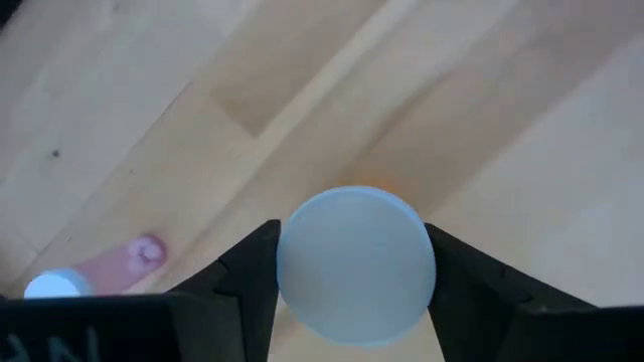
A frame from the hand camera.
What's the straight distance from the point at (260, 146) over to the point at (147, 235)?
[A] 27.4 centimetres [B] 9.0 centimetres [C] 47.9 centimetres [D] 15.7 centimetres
B

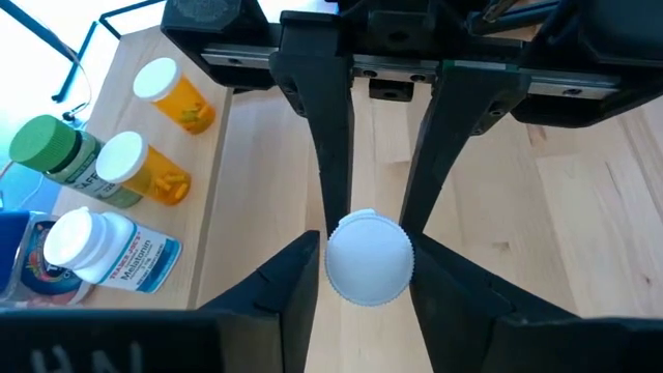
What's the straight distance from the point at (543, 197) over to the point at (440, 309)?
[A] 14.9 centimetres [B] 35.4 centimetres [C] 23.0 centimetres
B

